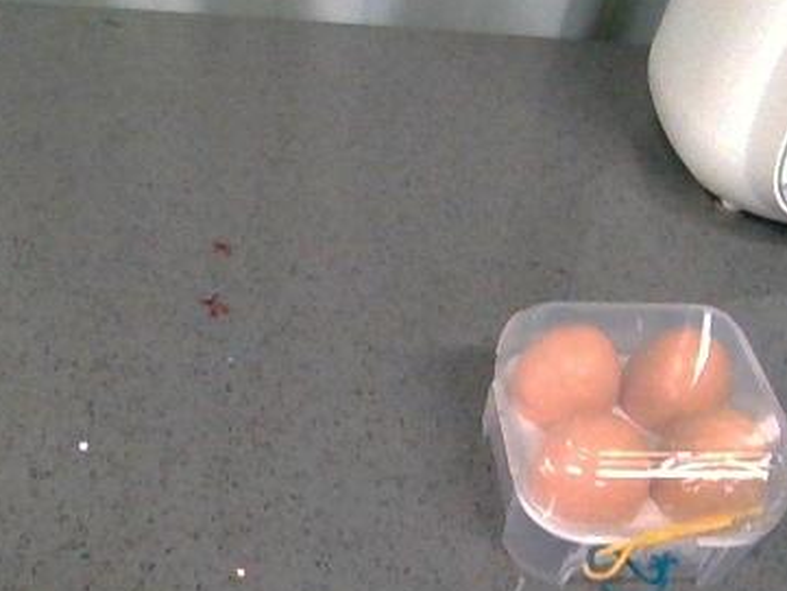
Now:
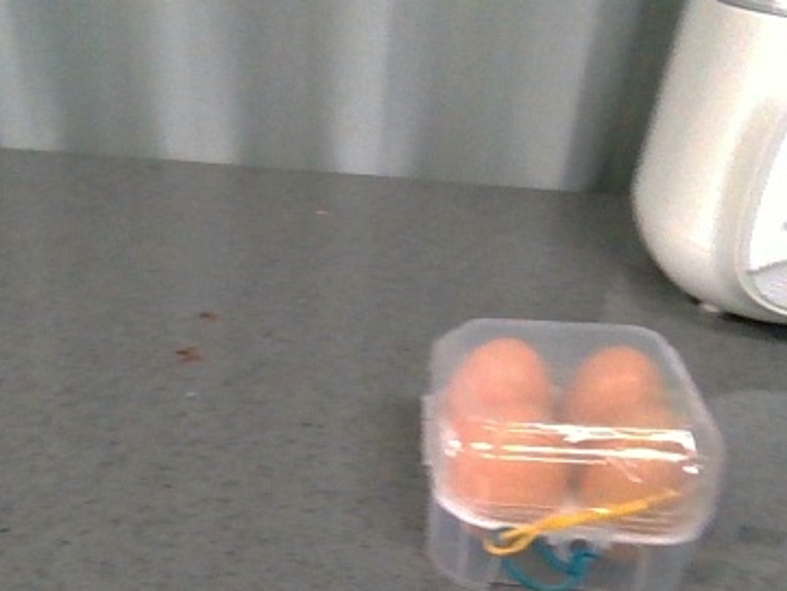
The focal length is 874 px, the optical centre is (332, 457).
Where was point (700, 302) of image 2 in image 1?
[718, 198]
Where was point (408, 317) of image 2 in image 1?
[431, 236]
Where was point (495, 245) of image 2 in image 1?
[501, 124]
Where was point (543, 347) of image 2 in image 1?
[613, 331]
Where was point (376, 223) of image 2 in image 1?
[370, 97]
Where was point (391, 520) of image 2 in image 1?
[463, 508]
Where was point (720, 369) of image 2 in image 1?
[745, 287]
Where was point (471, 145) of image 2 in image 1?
out of view
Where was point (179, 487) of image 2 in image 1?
[249, 485]
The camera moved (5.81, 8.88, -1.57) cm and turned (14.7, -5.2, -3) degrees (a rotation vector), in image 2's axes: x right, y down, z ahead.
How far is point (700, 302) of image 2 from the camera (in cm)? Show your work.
Match in image 1: (718, 198)
Lens distortion: small
With the camera's turn undone = (718, 198) rotated by (-14.7, 5.2, 3) degrees = (807, 446)
Parallax in y = 446 - 302 = 144 px
Pixels from centre = 446 - 457 = -11 px
Depth = (focal length * move down - pixels from centre * move ahead) / parallax = (874 * 8.88 - (-11) * (-1.57)) / 144 = (7761.12 - 17.27) / 144 = 7743.85 / 144 = 53.8 cm
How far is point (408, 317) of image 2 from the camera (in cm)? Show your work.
Match in image 1: (431, 236)
Lens distortion: small
With the camera's turn undone = (431, 236) rotated by (-14.7, 5.2, 3) degrees = (514, 471)
Parallax in y = 471 - 317 = 154 px
Pixels from centre = 471 - 457 = 14 px
Depth = (focal length * move down - pixels from centre * move ahead) / parallax = (874 * 8.88 - 14 * (-1.57)) / 154 = (7761.12 - (-21.98)) / 154 = 7783.1 / 154 = 50.5 cm
